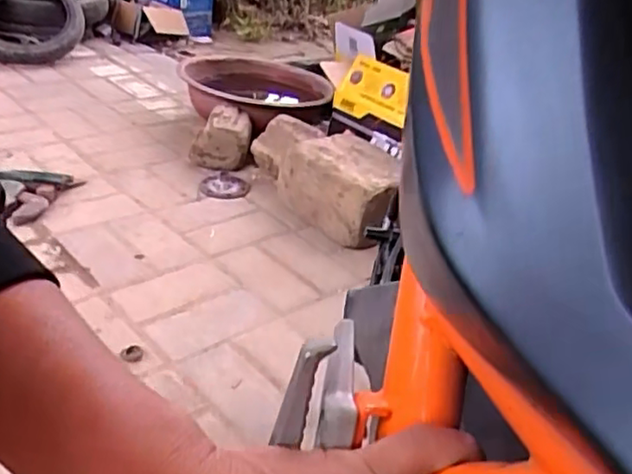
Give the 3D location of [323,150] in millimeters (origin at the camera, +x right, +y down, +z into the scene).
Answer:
(15, -170, 1284)

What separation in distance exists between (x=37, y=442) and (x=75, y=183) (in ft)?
3.77

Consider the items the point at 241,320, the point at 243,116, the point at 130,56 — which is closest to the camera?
the point at 241,320

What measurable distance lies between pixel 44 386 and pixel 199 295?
32.94 inches

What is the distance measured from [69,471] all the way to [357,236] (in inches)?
39.01

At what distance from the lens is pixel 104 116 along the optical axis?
1.61 m

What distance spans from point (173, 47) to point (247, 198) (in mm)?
1087

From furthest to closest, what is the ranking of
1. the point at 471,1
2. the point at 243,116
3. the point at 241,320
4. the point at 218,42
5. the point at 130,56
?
1. the point at 218,42
2. the point at 130,56
3. the point at 243,116
4. the point at 241,320
5. the point at 471,1

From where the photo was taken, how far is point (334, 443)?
0.844 feet

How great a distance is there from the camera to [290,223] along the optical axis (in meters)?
1.29

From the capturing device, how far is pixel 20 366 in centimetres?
24.8

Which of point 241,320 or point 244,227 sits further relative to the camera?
point 244,227

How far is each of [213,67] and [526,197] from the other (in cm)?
164.3

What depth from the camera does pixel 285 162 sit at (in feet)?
4.31

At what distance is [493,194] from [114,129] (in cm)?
150.7

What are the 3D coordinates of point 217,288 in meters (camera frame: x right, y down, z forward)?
(-0.165, 0.086, 1.088)

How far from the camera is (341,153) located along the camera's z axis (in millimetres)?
1281

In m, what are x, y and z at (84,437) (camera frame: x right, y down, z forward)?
(-0.086, 0.074, 0.242)

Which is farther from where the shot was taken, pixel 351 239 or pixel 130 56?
pixel 130 56

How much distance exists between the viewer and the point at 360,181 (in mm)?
1209

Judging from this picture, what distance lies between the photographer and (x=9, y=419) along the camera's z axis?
24.6 cm

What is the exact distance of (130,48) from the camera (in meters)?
2.08

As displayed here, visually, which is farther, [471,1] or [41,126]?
[41,126]
